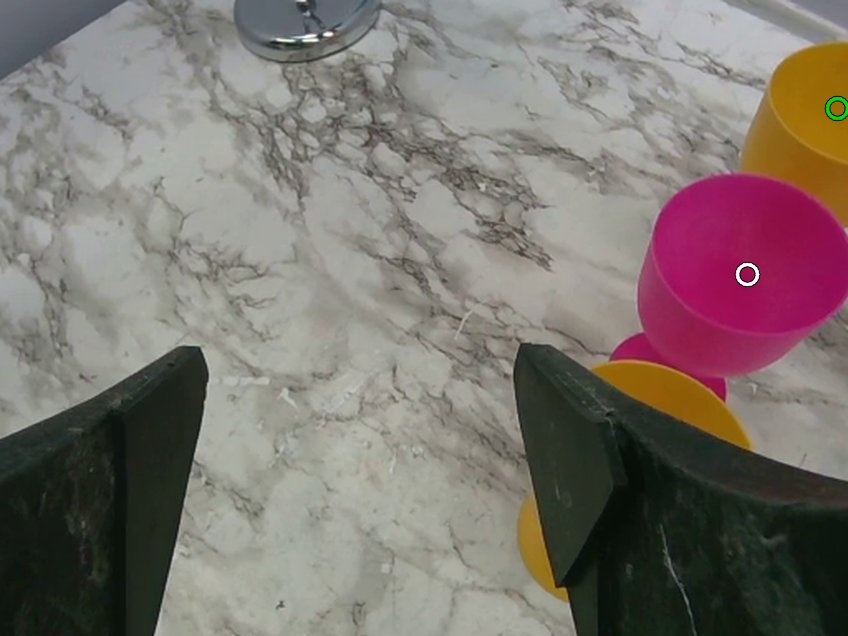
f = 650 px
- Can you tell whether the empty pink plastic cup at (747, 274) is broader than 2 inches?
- Yes
